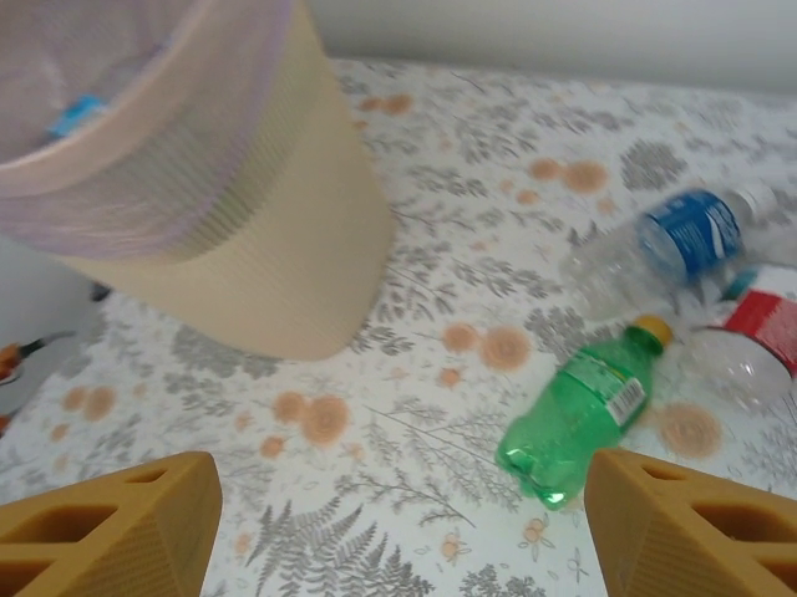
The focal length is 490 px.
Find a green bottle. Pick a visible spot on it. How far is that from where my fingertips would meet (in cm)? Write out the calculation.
Where the fingertips would meet: at (402, 476), depth ≈ 9.4 cm
Green bottle: at (582, 413), depth ≈ 32.2 cm
Ahead = object depth - fingertip depth = 32.2 - 9.4 = 22.8 cm
Right of the fingertips ≈ 12.0 cm
Down from the fingertips ≈ 4.2 cm
Total distance = √(ahead² + right² + down²) = √(22.8² + 12.0² + 4.2²) = 26.1 cm
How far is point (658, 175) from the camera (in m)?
0.454
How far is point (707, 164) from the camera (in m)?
0.443
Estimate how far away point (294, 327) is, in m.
0.413
